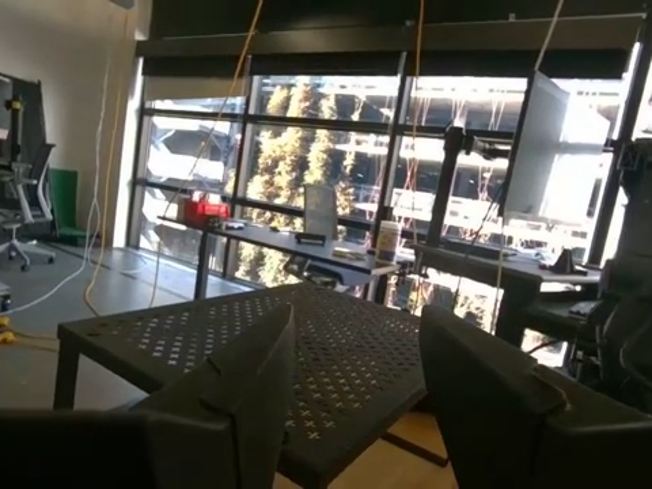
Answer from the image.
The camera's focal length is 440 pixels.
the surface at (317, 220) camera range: 9 feet
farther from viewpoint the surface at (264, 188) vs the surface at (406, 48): The surface at (264, 188)
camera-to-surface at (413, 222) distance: 11 feet
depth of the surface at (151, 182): 15 feet
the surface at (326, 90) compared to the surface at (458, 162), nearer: The surface at (458, 162)
